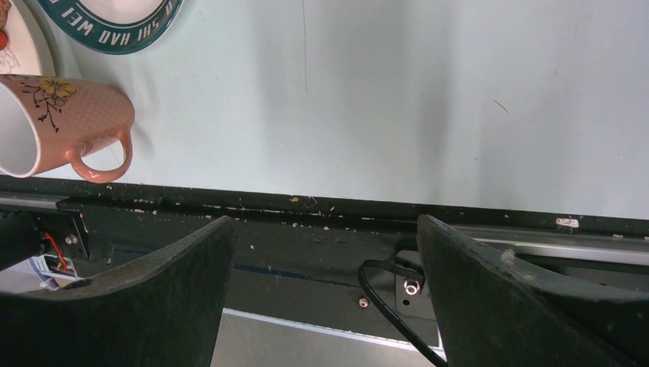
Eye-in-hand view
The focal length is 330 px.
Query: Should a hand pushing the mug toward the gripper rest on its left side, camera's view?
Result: yes
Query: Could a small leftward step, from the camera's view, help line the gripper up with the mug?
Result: yes
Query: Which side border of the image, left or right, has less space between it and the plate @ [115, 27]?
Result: left
